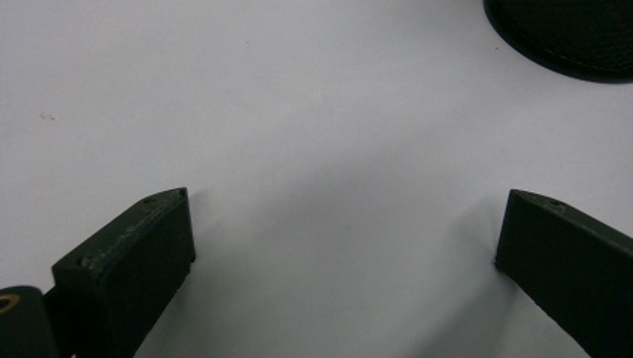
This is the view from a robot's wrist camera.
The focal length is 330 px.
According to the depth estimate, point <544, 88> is 12.7 centimeters from the camera.
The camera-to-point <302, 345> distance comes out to 8.9 centimeters.
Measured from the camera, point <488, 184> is 11.0 centimeters away.
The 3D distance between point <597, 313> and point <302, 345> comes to 6.7 centimeters.
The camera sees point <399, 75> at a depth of 13.0 centimeters.
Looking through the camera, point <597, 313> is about 6.2 centimeters away.
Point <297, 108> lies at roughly 12.3 centimeters from the camera.
